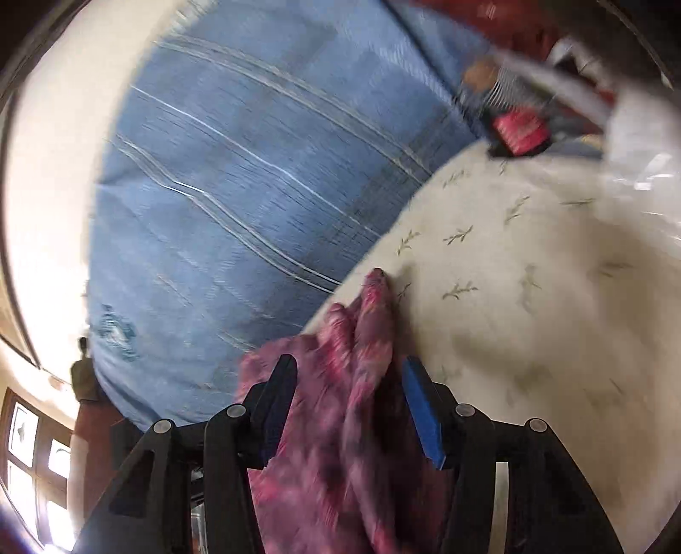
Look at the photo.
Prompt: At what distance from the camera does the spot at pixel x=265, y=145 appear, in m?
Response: 0.210 metres

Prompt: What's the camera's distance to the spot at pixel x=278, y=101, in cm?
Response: 18.9 centimetres

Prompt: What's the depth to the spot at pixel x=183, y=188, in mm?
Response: 234 millimetres

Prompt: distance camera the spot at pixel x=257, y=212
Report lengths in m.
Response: 0.242 metres

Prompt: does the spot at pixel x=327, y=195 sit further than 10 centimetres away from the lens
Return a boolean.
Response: true

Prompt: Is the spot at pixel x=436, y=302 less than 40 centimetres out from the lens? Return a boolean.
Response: true

